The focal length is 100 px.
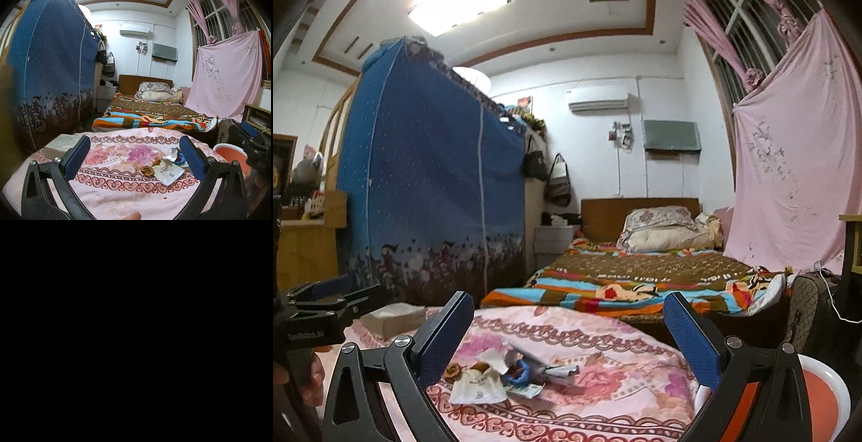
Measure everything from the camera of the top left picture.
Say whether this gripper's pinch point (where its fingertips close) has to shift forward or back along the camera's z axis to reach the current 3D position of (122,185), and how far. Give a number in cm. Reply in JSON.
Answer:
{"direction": "forward", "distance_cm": 2.6}

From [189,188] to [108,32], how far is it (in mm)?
3195

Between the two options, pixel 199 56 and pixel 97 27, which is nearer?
pixel 199 56

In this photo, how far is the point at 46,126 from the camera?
57.4cm

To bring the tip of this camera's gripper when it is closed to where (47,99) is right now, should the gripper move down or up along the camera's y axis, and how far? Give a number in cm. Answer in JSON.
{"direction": "up", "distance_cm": 10.3}

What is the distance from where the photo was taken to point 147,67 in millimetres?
2557

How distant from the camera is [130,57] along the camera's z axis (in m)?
2.474

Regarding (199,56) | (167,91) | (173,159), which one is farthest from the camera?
(167,91)

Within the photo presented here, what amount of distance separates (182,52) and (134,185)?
2.765 metres

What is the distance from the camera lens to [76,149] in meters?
0.075

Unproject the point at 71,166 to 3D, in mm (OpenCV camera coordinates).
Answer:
(-48, 45, 60)

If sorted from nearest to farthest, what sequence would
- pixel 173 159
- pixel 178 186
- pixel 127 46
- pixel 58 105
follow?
pixel 178 186, pixel 173 159, pixel 58 105, pixel 127 46

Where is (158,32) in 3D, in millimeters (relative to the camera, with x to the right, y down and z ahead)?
(714, -2155, 2330)

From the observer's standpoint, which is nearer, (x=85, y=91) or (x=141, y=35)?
(x=85, y=91)

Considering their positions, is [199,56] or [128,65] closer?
[199,56]

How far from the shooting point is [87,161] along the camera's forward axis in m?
0.216

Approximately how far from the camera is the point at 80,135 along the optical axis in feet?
1.024

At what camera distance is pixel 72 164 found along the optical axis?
6.3cm

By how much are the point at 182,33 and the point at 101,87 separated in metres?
2.488

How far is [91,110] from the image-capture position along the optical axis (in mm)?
1787

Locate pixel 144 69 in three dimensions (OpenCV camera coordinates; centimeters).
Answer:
(27.6, -100.8, 255.9)

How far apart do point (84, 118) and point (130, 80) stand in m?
1.515

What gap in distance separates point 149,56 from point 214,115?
2119 mm

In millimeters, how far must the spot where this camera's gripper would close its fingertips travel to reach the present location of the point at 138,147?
182

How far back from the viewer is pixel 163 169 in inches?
7.82

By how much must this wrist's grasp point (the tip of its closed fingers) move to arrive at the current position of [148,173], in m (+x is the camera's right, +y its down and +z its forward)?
(0.031, 0.105, 0.058)

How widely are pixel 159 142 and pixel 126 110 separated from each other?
31.76 inches
